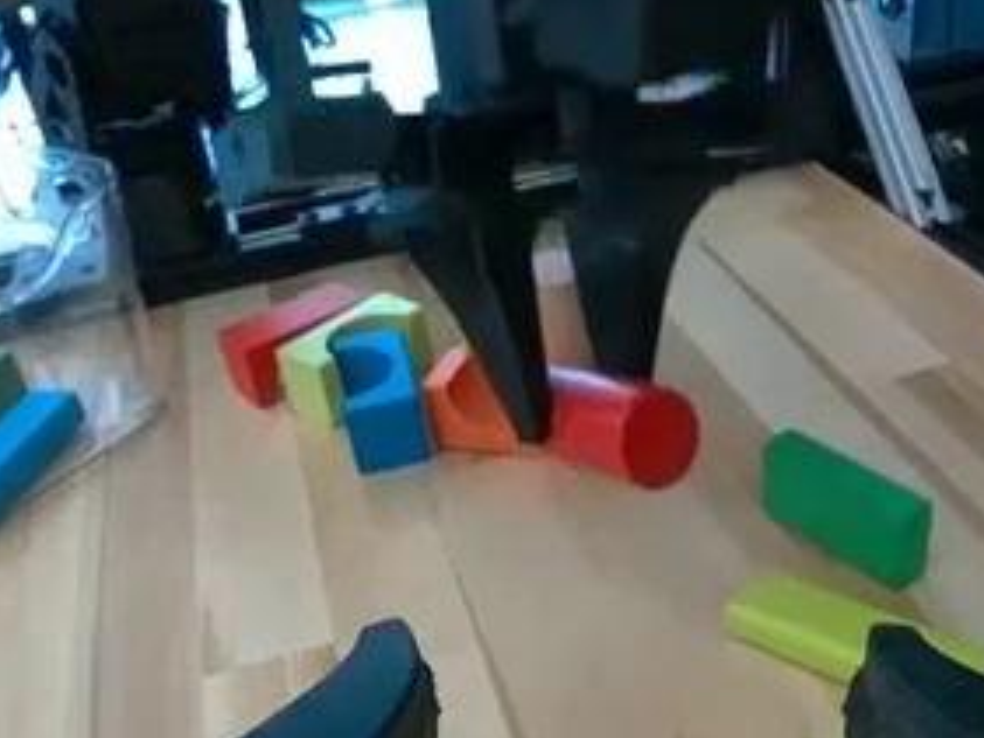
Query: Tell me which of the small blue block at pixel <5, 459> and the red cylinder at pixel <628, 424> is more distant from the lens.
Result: The farther one is the small blue block.
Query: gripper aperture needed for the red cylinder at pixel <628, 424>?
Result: Best guess: 2.6 cm.
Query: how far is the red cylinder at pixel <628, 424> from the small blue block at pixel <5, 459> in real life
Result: I'd say 27.1 cm.
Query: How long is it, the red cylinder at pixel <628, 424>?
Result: It measures roughly 4.1 cm.
